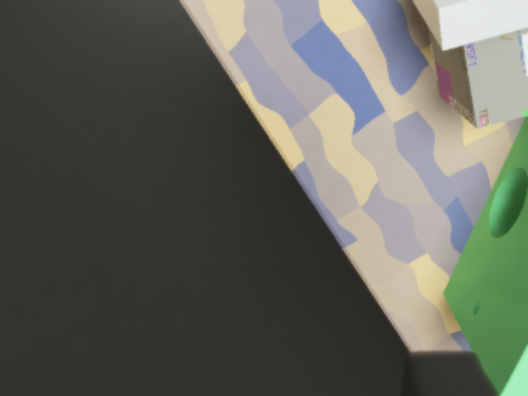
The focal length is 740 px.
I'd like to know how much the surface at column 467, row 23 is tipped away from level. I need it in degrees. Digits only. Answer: 18
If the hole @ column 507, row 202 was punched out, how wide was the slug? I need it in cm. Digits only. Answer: 3.5
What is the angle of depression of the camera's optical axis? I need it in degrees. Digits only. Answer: 72
